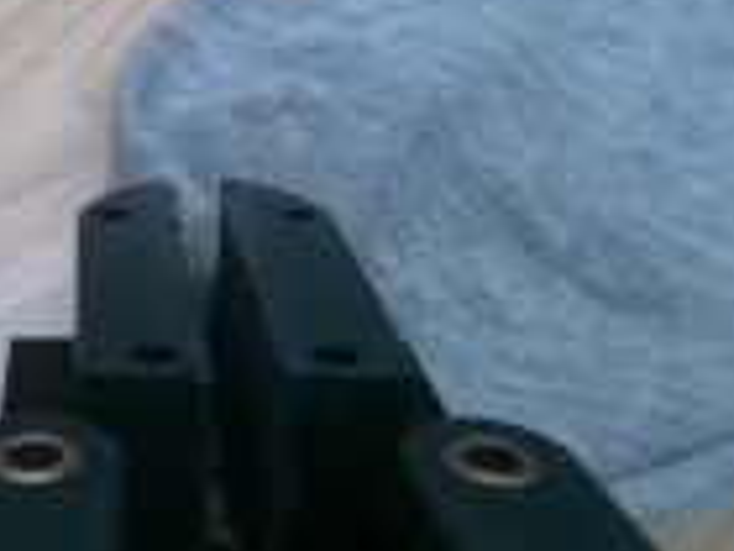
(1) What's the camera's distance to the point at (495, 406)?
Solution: approximately 10.0 cm
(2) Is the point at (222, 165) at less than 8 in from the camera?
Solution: yep
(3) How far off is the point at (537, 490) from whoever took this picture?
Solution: approximately 7.1 cm
